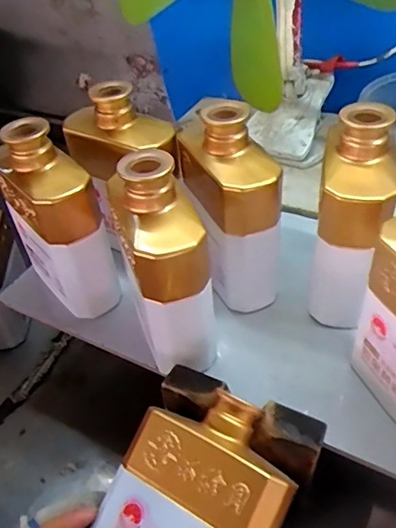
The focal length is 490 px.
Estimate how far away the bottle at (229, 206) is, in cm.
42.2
